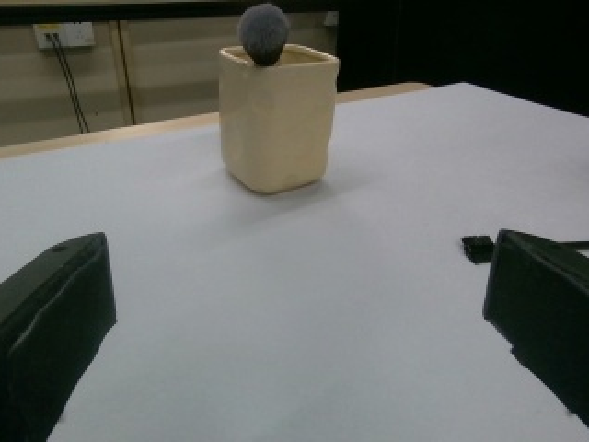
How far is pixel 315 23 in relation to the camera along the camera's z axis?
1761 millimetres

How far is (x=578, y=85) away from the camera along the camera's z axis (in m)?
1.001

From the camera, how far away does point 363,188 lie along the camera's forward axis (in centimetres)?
37.1

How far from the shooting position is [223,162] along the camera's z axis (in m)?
0.397

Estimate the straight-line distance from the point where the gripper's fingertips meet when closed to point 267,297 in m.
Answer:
0.139

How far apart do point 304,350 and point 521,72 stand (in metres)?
1.176

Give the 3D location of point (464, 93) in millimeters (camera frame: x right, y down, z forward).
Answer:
(269, -204, 658)

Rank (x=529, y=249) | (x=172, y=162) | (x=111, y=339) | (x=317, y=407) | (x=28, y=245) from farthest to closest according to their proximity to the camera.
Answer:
(x=172, y=162)
(x=28, y=245)
(x=111, y=339)
(x=317, y=407)
(x=529, y=249)

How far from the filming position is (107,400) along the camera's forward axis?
18.0 cm

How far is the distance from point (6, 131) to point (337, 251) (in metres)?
1.380

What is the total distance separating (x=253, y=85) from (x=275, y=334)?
0.584ft

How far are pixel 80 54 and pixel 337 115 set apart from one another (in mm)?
1122

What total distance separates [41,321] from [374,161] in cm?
39.3

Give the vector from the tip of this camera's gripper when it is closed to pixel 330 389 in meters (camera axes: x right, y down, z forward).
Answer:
(0.017, 0.075, 0.083)

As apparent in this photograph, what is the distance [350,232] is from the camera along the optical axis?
0.311 meters

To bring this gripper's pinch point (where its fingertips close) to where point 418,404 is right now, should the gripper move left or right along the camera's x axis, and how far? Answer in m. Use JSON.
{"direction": "right", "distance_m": 0.059}

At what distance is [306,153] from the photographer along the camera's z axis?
0.342 metres

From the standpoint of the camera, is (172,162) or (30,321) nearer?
(30,321)

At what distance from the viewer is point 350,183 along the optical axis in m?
0.378

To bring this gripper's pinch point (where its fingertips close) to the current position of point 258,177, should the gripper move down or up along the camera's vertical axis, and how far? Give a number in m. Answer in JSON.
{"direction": "up", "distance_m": 0.044}

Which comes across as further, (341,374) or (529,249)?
(341,374)

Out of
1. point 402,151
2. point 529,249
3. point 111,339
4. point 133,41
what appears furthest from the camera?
point 133,41

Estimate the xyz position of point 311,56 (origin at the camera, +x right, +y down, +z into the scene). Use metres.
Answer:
(0.014, -0.141, 0.344)

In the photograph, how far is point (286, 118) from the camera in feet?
1.022

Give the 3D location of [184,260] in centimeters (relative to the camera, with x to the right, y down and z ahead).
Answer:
(-7.5, 2.7, 26.9)

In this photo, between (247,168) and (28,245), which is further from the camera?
(247,168)

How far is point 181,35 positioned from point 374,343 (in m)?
1.506
